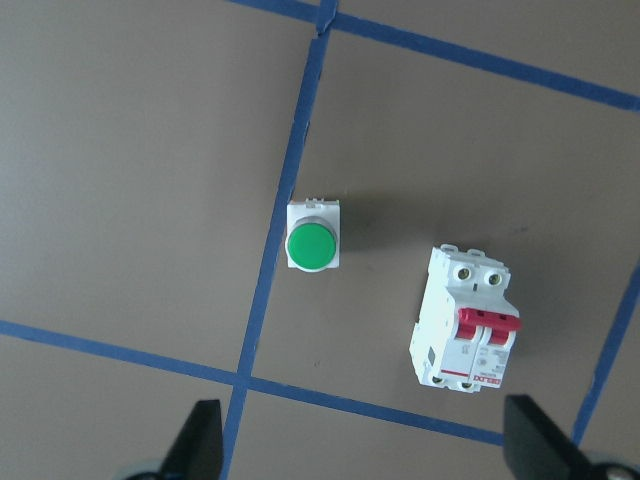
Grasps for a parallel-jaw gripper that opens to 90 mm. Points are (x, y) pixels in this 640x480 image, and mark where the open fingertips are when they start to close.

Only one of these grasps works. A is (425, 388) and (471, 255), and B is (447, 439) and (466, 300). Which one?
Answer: A

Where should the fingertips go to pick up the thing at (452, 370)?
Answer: [[417, 269], [506, 387]]

